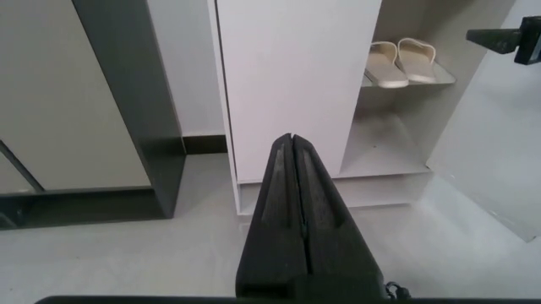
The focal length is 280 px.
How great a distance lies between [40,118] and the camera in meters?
0.453

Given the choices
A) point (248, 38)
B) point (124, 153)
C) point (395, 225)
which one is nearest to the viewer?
point (248, 38)

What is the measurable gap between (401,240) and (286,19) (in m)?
0.548

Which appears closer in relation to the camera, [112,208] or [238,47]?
[238,47]

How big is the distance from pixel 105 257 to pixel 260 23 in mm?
576

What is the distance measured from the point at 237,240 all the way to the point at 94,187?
0.326 m

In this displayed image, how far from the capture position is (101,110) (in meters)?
0.454

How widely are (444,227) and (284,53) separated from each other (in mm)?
579

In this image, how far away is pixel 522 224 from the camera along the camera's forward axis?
457mm

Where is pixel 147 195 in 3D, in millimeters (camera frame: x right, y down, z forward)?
(-300, 97, 672)

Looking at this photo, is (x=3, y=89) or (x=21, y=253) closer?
(x=3, y=89)

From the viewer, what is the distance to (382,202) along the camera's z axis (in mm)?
692

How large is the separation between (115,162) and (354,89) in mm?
467

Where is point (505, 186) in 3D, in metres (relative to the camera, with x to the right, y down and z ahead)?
(0.409, 0.052, 0.469)

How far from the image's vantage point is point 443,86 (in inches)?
22.23

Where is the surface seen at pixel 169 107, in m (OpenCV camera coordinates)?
(-0.254, -0.123, 0.694)

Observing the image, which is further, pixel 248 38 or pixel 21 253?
pixel 21 253

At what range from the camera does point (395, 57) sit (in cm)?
57.0

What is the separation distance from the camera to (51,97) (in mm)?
431

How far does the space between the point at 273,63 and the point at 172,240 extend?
1.489 ft

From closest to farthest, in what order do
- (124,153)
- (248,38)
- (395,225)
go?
1. (248,38)
2. (124,153)
3. (395,225)

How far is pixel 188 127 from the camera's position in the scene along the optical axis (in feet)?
2.553

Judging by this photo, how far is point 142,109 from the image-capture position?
1.746 ft
